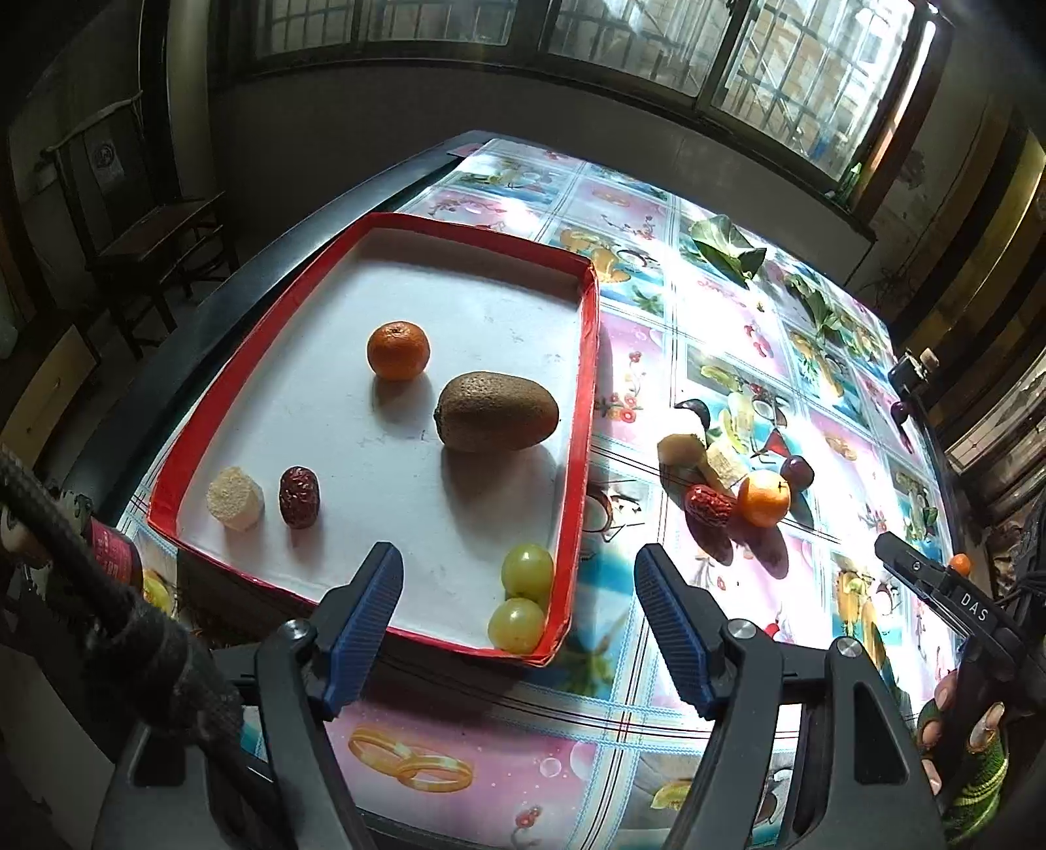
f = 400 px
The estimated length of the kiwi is 6.1 centimeters.
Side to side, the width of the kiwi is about 3.7 centimeters.
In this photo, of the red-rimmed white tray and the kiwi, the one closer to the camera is the kiwi.
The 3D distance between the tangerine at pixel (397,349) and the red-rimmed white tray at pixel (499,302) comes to 10.8 centimeters.
